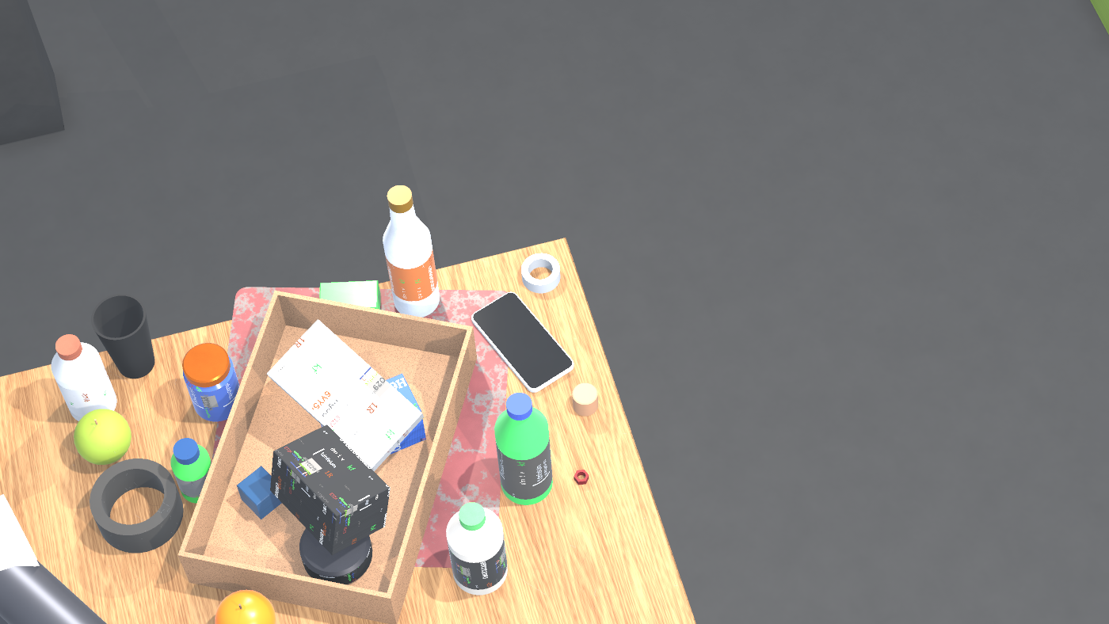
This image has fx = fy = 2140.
Could you tell me the width of the box at (345,394), in feet?
Answer: 0.3
dist the box at (345,394) to the bottle at (409,256), in feet?
Answer: 0.6
What's the depth of the box at (345,394) in this frame, in feet?
Answer: 8.5
The bottle at (409,256) width, in feet?
Answer: 0.2
Looking at this picture, how long is the box at (345,394), in feet?
Answer: 0.6
